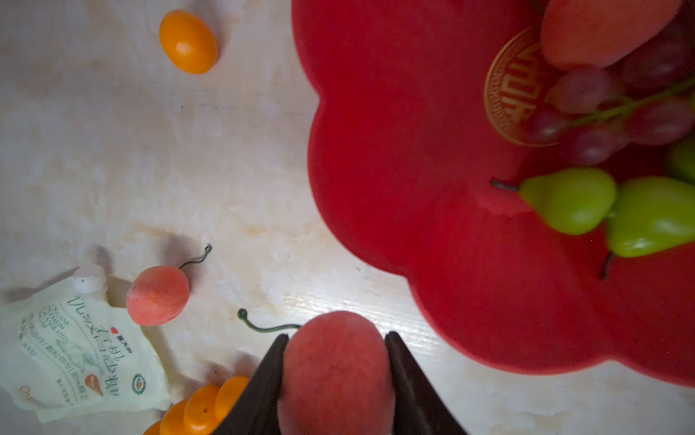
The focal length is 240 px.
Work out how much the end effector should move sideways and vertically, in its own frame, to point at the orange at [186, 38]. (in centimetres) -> 9.1 centimetres to the left / 10.7 centimetres up.
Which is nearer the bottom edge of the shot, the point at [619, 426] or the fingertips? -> The point at [619, 426].
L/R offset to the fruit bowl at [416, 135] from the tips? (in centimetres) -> 4.8 centimetres to the right.
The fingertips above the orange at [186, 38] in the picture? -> No.
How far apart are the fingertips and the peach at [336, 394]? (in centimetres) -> About 2.8 centimetres.
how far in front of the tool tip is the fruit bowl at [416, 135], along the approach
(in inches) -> About 3.4 inches.
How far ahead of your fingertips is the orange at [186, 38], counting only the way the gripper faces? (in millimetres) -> About 117 millimetres.
